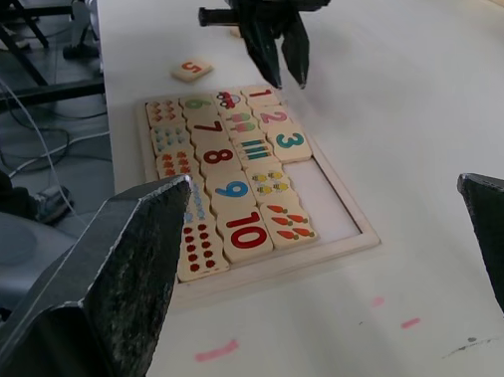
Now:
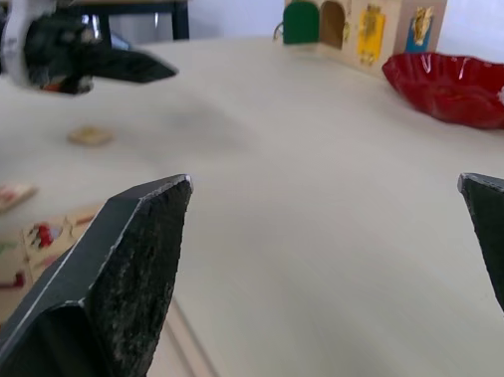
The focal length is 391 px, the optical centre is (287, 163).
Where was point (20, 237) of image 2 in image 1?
[211, 98]
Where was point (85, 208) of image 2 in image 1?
[253, 86]
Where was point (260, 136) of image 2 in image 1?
[391, 50]
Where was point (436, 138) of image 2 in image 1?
out of view
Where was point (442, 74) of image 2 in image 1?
out of view
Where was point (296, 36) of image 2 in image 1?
out of view
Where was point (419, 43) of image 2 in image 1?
out of view
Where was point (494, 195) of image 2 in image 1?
on the gripper
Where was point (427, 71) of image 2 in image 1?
out of view
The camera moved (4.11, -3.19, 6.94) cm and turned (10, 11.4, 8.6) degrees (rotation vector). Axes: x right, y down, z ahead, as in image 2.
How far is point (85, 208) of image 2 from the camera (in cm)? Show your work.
In image 1: (253, 86)
Lens distortion: small
With the camera's turn undone = (253, 86) rotated by (-10, -11.4, -8.6) degrees = (167, 166)
Parallax in x = 167 − 85 = 82 px
Pixels from centre = 167 − 287 = -120 px
Depth = (focal length × move right − pixels from centre × move ahead) / parallax = (391 × 4.11 − (-120) × 6.94) / 82 = (1607.01 − (-832.8)) / 82 = 2439.81 / 82 = 29.8 cm
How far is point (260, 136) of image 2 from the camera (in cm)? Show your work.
In image 1: (391, 50)
Lens distortion: small
With the camera's turn undone = (391, 50) rotated by (-10, -11.4, -8.6) degrees = (297, 116)
Parallax in x = 297 − 260 = 37 px
Pixels from centre = 297 − 287 = 10 px
Depth = (focal length × move right − pixels from centre × move ahead) / parallax = (391 × 4.11 − 10 × 6.94) / 37 = (1607.01 − 69.4) / 37 = 1537.61 / 37 = 41.6 cm
